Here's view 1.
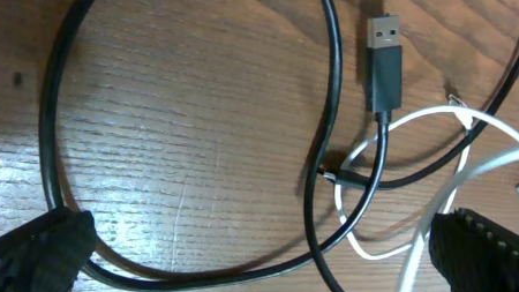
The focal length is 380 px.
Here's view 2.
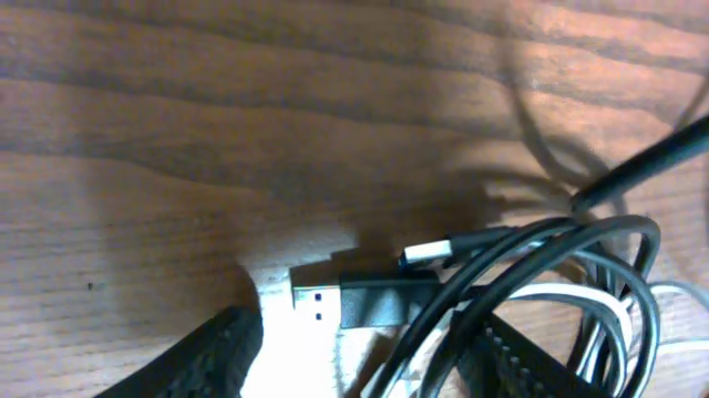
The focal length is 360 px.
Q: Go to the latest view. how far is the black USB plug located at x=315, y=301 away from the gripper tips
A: 1.2 cm
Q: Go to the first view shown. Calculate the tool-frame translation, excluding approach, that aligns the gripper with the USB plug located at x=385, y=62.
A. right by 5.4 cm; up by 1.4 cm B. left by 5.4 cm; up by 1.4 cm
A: A
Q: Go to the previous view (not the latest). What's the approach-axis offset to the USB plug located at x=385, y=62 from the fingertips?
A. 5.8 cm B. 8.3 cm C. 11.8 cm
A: B
